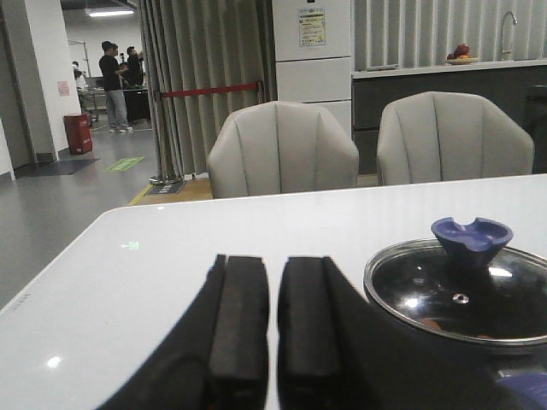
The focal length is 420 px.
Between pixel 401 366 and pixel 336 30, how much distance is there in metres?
3.191

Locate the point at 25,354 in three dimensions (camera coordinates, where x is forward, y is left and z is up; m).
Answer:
(0.446, 0.263, -0.179)

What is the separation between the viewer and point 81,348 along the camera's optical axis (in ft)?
1.478

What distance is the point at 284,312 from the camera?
91 millimetres

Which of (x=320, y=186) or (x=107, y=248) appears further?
(x=320, y=186)

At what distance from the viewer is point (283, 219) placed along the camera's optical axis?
0.784m

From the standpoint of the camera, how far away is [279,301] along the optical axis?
0.097 metres

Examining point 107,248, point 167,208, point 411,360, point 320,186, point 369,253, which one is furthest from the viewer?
point 320,186

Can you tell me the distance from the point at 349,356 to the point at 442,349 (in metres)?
0.255

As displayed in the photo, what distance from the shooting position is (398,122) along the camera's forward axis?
1.353 m

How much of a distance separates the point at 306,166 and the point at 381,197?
0.543 m

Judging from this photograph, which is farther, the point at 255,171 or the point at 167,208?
the point at 255,171

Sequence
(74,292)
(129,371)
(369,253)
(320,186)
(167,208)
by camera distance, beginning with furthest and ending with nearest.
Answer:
1. (320,186)
2. (167,208)
3. (369,253)
4. (74,292)
5. (129,371)

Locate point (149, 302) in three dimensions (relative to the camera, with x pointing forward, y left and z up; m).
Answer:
(0.533, 0.158, -0.148)

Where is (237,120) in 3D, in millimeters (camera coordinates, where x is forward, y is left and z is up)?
(1374, 121, 216)

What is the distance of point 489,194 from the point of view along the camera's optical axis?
0.841 metres

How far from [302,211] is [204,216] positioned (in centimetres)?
19.4

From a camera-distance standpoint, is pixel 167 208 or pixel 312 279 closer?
pixel 312 279

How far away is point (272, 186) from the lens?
1.407 metres

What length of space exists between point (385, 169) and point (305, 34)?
2.060m

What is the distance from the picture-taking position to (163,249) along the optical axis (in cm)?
68.8

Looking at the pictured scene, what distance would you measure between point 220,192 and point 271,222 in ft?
1.811

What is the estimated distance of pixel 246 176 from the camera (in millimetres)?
1373
